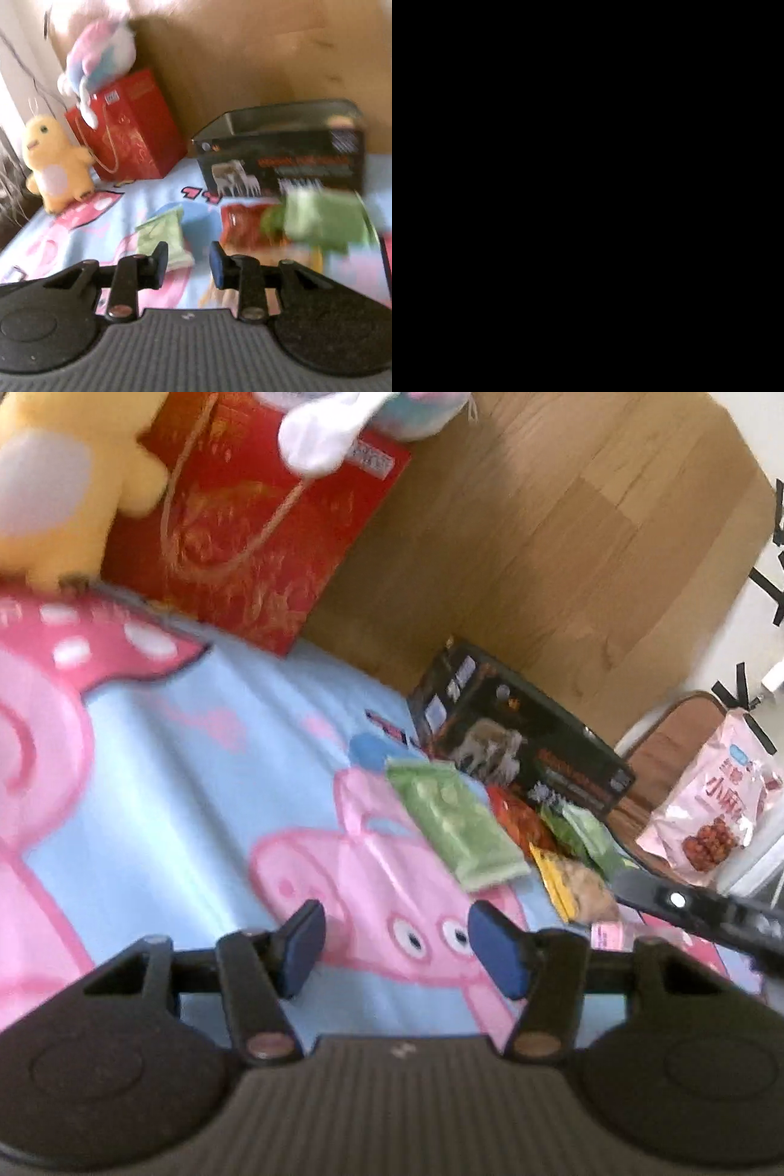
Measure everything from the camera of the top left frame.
Work out how far the dark box seen at (283, 157) is from the camera's viewpoint. Answer in a sentence.
The scene depth at the dark box seen at (283, 157) is 21.7 cm.
Roughly how far is the dark box seen at (283, 157) from point (195, 51) in the actual scene? Answer in a sentence.
From the dark box seen at (283, 157) to point (195, 51) it is 22.2 cm.
What is the depth value of point (139, 96)? Answer in a sentence.
From the viewpoint of this photo, point (139, 96) is 35.9 cm away.
